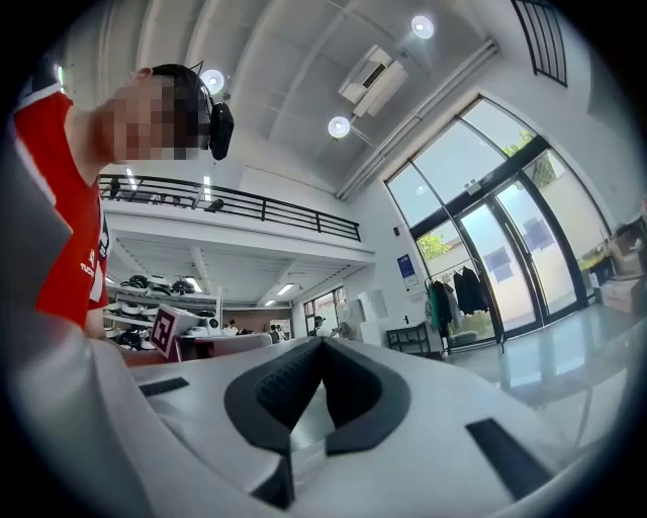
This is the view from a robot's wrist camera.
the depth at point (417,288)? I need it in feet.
8.9
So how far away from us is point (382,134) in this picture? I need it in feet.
11.3
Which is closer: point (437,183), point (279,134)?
point (437,183)
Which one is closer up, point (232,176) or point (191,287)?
point (191,287)
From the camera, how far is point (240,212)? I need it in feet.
8.9
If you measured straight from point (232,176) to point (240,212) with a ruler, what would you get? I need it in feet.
10.4
